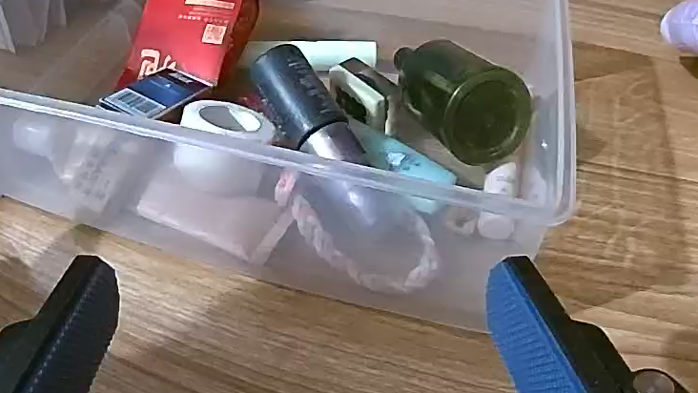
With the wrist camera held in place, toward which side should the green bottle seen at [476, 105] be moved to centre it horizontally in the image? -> left
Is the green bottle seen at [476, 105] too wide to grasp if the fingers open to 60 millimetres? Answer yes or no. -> no
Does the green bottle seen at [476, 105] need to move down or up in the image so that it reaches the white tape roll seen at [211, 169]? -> down
